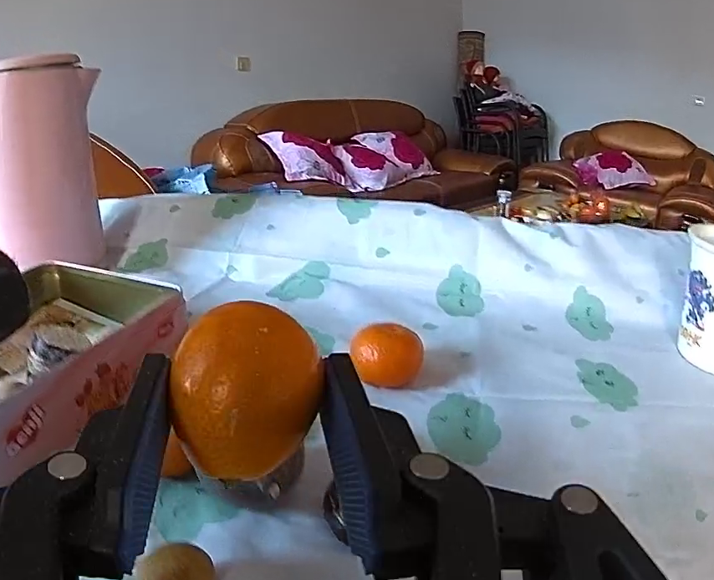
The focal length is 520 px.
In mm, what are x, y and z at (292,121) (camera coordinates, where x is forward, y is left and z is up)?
(2936, 368, 1003)

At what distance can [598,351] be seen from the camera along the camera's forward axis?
0.372m

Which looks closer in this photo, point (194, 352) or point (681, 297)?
point (194, 352)

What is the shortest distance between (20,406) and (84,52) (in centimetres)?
260.4

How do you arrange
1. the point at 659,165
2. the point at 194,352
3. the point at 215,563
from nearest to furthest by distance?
the point at 194,352 < the point at 215,563 < the point at 659,165

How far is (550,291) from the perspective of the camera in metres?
0.449

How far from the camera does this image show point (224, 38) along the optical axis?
8.935 ft

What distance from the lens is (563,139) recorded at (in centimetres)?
407.8

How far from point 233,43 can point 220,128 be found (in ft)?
1.829

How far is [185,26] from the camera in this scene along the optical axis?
251.1 centimetres

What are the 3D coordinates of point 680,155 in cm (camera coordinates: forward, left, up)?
(311.1, -241.3, 85.9)

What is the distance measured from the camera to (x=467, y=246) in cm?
48.3

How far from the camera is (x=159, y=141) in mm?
2599

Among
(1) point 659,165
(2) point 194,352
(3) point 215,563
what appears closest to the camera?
(2) point 194,352

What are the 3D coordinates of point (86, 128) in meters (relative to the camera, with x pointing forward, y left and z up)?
(0.435, 0.262, 0.158)

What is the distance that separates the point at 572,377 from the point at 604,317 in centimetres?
11.9

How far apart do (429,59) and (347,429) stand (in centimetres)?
454.0

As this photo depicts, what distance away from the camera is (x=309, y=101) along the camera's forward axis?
3117 millimetres

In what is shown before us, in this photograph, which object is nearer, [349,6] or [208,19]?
[208,19]

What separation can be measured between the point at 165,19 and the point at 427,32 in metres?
2.462

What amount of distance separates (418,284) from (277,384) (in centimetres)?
38.0

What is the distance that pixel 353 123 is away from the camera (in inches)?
128.75

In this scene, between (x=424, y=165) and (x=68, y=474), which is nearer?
(x=68, y=474)
